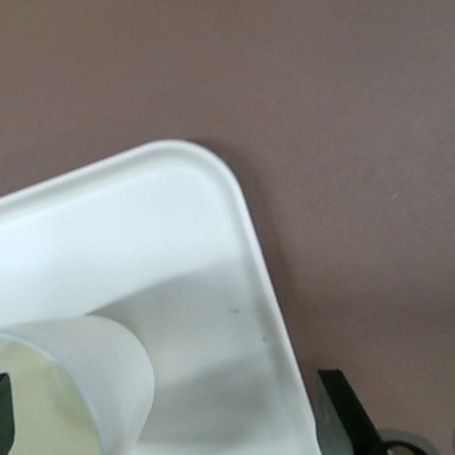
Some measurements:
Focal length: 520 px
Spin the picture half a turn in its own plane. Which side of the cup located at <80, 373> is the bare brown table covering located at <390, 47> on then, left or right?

left

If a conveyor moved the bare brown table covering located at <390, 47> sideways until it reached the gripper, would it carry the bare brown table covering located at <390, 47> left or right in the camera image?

left

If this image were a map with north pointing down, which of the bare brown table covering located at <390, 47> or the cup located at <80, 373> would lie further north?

the cup

